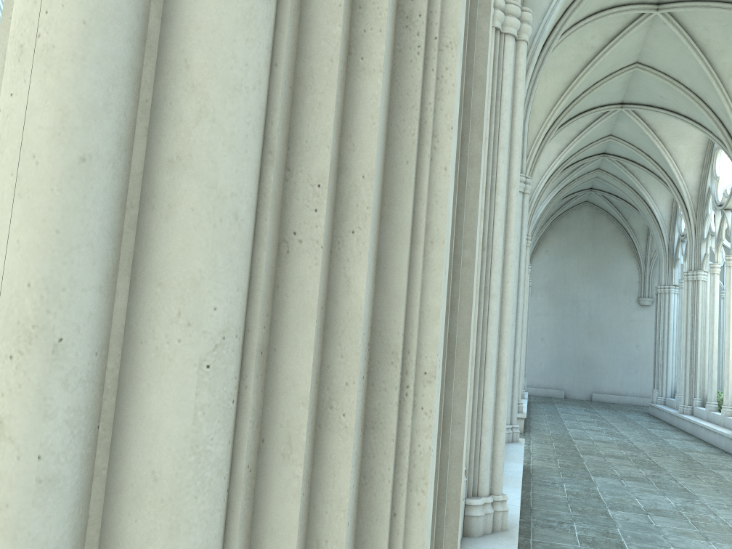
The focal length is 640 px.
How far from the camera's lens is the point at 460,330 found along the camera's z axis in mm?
1166

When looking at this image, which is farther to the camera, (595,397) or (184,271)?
(595,397)

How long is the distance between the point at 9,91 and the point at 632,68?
14.8m

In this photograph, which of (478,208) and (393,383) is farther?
(478,208)

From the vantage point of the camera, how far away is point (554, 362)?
25.2m

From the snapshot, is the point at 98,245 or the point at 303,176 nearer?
the point at 98,245

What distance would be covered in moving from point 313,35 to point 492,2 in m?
0.66

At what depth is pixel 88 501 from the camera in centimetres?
61

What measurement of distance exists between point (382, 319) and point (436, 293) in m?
0.07

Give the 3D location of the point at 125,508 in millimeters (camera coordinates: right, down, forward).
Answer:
(-229, 223, 614)

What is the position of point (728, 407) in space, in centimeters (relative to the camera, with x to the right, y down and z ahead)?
(771, 282, 1371)

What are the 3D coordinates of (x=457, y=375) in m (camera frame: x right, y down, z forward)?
(0.17, 0.18, 1.16)

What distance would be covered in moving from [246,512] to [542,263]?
26.1 metres

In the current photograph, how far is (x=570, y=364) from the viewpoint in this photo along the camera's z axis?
986 inches

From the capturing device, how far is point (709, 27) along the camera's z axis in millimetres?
11483

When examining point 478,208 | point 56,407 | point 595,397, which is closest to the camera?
point 56,407

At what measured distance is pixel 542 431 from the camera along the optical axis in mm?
13310

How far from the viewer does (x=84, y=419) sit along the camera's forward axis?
60cm

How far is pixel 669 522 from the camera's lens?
253 inches

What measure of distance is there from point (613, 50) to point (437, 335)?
13300 millimetres

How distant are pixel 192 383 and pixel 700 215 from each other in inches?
730

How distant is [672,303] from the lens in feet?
65.4

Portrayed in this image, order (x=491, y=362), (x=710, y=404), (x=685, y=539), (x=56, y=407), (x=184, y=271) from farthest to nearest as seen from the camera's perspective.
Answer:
(x=710, y=404)
(x=685, y=539)
(x=491, y=362)
(x=184, y=271)
(x=56, y=407)
